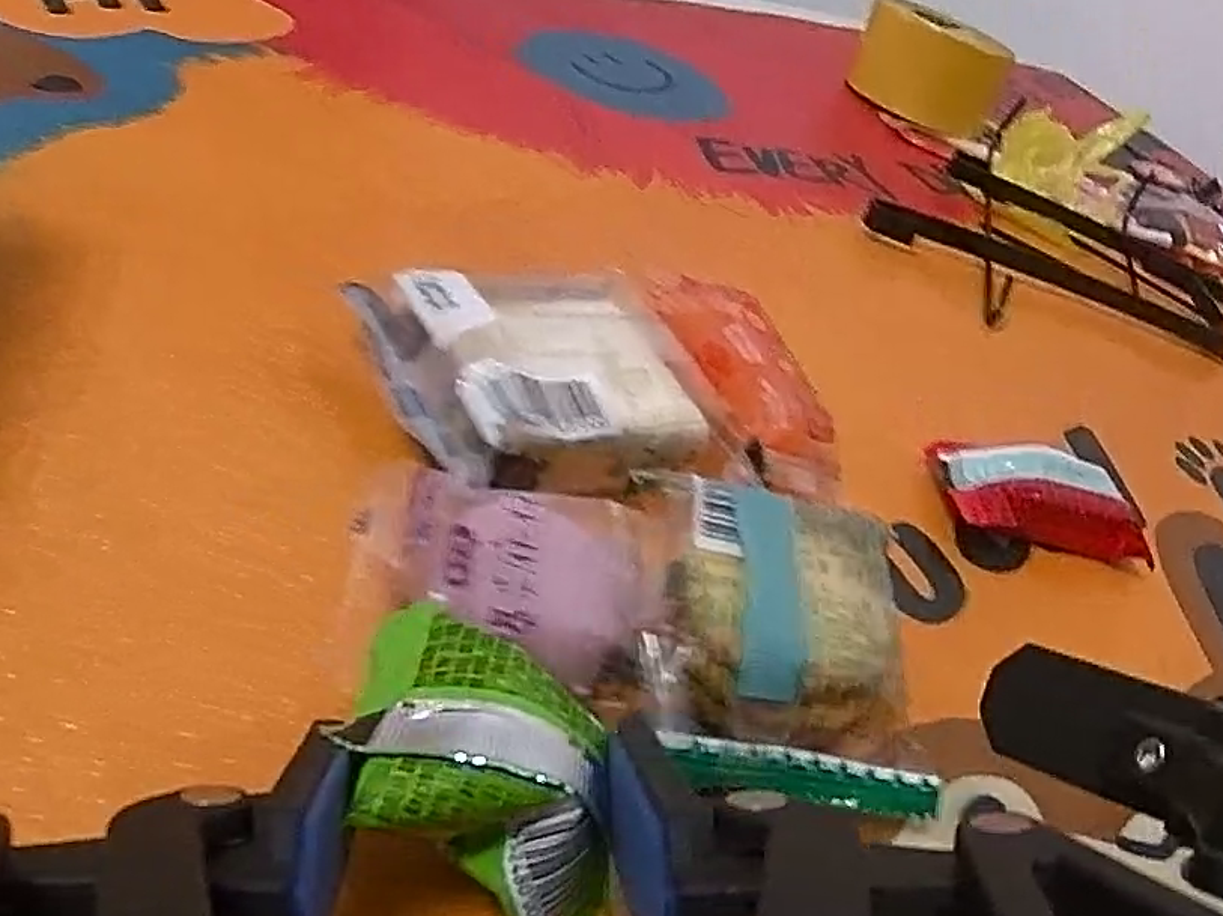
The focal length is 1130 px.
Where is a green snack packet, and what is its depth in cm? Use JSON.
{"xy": [483, 752], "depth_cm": 13.7}
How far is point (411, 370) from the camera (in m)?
0.231
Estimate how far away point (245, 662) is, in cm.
19.3
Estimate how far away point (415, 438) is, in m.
0.246
